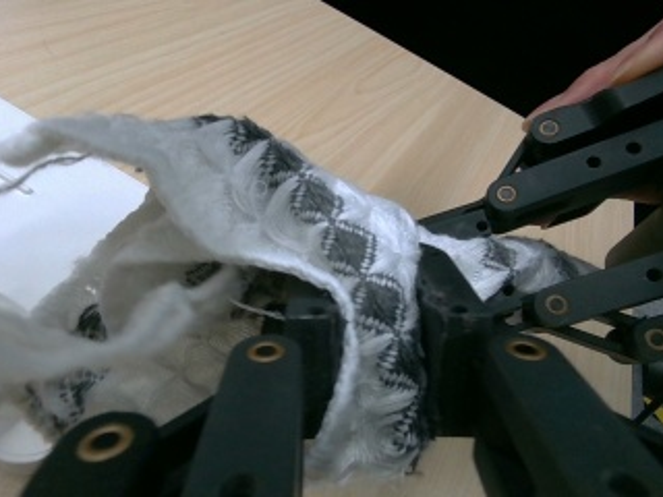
camera depth of the patterned cloth near (307,208) (mm)	89
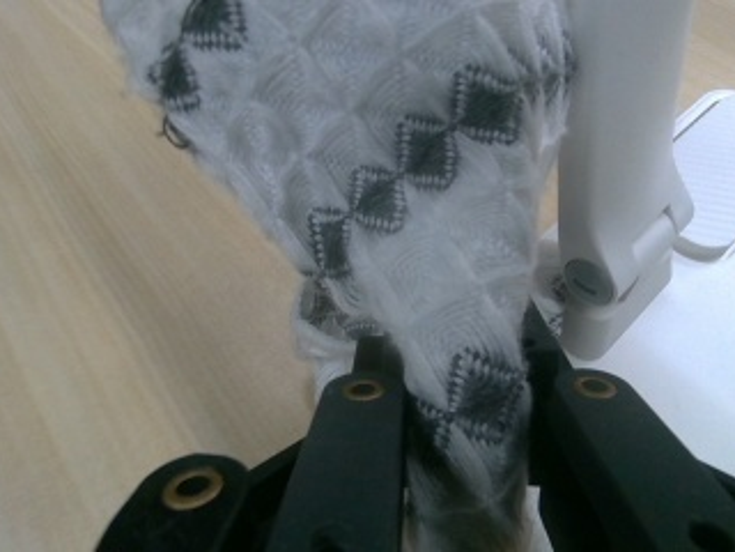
camera depth of the white cloth near (403,208) (mm)	73
